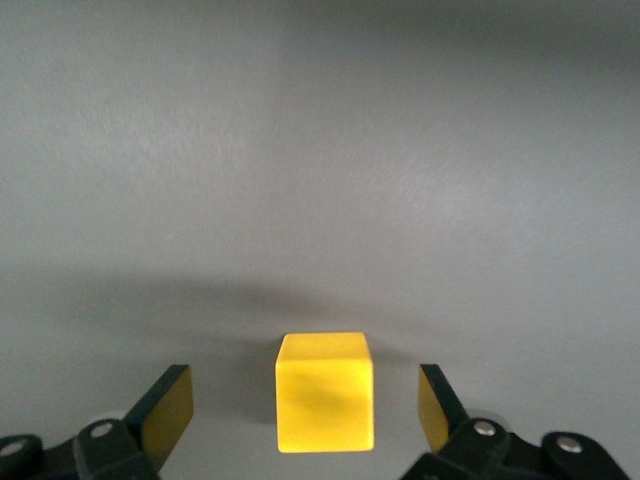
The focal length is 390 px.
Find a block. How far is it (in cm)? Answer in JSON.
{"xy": [325, 393], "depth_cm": 19.6}
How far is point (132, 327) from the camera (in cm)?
24.6
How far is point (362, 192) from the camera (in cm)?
24.2
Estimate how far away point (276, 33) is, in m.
0.24
